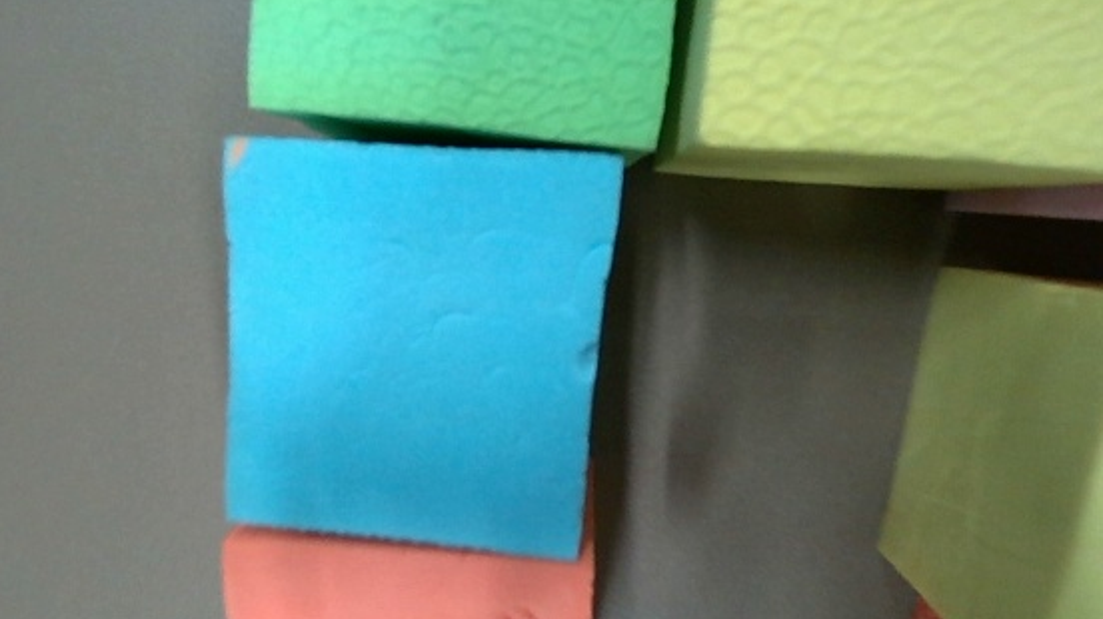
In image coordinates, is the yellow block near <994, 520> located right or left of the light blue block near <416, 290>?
right
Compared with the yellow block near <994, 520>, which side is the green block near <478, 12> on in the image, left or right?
left
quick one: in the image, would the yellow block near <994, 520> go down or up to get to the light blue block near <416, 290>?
up
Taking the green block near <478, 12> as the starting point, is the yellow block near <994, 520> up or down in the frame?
down
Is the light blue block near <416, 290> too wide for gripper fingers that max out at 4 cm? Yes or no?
yes
